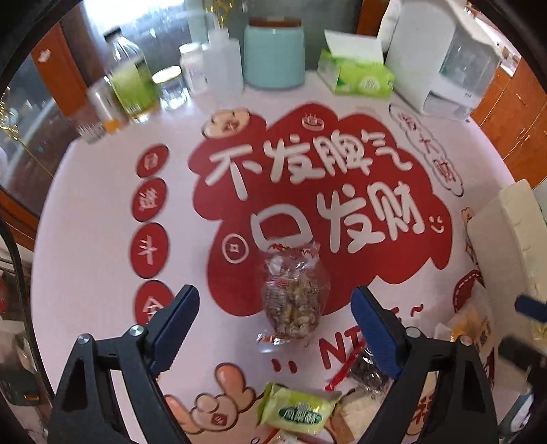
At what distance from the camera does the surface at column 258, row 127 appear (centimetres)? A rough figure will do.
27 cm from the camera.
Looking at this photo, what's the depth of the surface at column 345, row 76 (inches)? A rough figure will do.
Roughly 11 in.
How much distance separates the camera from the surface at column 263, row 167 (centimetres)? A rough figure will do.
Around 24 cm.
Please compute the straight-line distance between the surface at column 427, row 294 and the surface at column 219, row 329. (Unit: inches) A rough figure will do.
Roughly 9 in in a straight line.
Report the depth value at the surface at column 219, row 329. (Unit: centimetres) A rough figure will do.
The depth is 17 cm.
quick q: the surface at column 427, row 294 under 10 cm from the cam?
no
